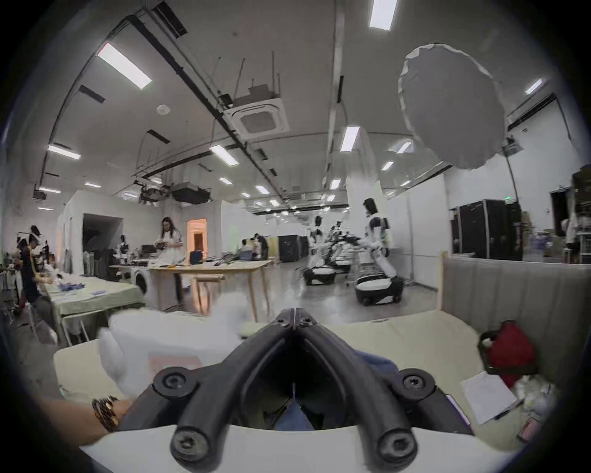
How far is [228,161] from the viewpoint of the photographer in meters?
4.433

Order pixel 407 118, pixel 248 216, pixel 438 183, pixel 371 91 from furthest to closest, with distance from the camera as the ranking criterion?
pixel 248 216 → pixel 371 91 → pixel 438 183 → pixel 407 118

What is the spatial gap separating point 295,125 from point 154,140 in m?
5.417

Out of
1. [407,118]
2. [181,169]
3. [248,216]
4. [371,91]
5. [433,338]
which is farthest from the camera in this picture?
[248,216]

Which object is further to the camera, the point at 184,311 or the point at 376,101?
the point at 376,101

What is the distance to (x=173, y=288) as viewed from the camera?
2.400 m

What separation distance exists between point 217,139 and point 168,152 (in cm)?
255.0

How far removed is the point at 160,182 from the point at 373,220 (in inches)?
305.48

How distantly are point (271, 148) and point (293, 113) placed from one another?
233.9 cm

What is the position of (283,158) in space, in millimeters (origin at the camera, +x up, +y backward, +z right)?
(3637, -7605, -555)

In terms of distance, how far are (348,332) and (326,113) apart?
601.4cm

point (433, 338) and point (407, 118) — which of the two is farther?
point (407, 118)

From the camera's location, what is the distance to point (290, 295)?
3239 millimetres

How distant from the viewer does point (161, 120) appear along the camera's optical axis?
3.688 m

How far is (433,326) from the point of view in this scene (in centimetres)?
64.4

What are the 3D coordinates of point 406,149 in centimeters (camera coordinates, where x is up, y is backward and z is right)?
(393.6, -626.1, 501.6)

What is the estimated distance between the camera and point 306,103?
424.3 centimetres

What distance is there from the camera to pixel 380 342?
2.188 ft

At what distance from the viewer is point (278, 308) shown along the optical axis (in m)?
2.544

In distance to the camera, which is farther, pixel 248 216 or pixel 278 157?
pixel 248 216

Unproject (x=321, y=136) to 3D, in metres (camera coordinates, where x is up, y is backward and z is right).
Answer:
(3.873, -6.038, 1.019)

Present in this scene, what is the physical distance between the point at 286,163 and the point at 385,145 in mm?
4711

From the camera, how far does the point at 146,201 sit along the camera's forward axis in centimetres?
561.4
